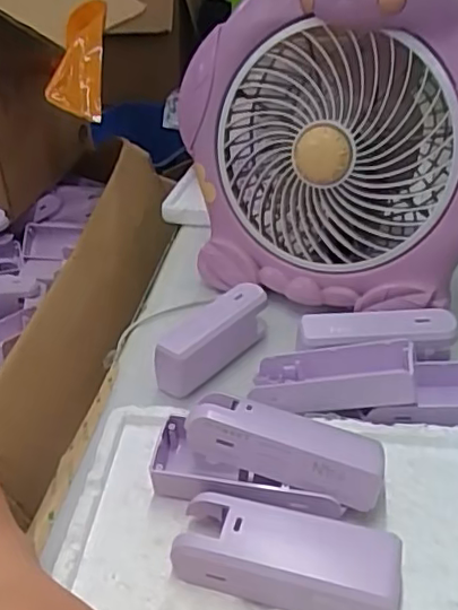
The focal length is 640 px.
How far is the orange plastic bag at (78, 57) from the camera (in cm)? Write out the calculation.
Endpoints: (96, 0), (89, 122)
Actual size ≈ 12.0 cm
Apparent size = sqrt((96 - 89)^2 + (122 - 0)^2) = 122 px
Distance = focal length * actual size / apparent size = 640 * 12.0 / 122 = 63.0 cm
